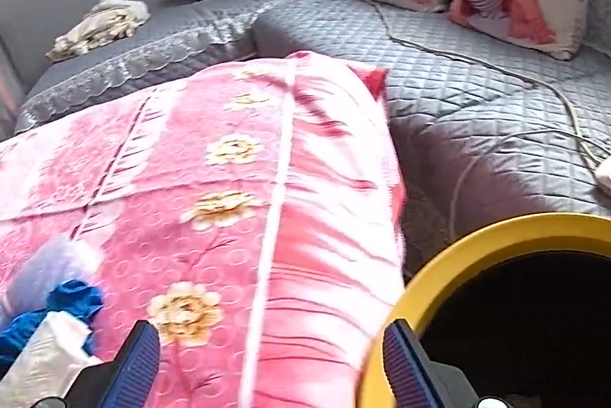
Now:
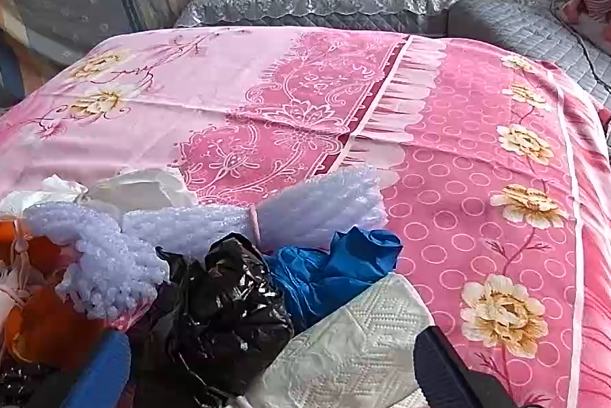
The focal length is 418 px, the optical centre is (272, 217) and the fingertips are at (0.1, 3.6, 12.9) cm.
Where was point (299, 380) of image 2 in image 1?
[1, 400]
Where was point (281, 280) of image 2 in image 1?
[8, 339]
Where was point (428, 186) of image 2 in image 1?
[136, 226]
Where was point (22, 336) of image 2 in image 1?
out of view
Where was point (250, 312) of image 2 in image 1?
out of view
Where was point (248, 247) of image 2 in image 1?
out of view
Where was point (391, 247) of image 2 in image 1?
[80, 291]
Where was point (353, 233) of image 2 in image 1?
[57, 289]
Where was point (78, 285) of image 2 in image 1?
out of view
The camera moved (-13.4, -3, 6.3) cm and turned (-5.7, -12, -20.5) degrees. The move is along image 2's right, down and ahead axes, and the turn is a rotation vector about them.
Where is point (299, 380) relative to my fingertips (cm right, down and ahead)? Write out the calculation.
Match in image 1: (1, 400)
Lens distortion: too large to triangulate
Estimated depth: about 14.3 cm
Right of the camera: about 1.0 cm
Down from the camera: about 5.9 cm
From the fingertips = (right, down, depth) - fingertips = (1.0, 5.9, 14.3) - (0.1, 3.6, 12.9) = (0.9, 2.3, 1.4) cm
Between the fingers? no
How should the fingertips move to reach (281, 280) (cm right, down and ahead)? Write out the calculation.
Match in image 1: (8, 339)
Lens distortion: too large to triangulate
Estimated depth: about 19.2 cm
Right of the camera = (x - centre x) * depth / focal length = (281 - 272) * 19.2 / 418 = 0.4 cm
Down from the camera = (y - centre y) * depth / focal length = (280 - 217) * 19.2 / 418 = 2.9 cm
From the fingertips = (right, down, depth) - fingertips = (0.4, 2.9, 19.2) - (0.1, 3.6, 12.9) = (0.3, -0.7, 6.3) cm
Between the fingers? no
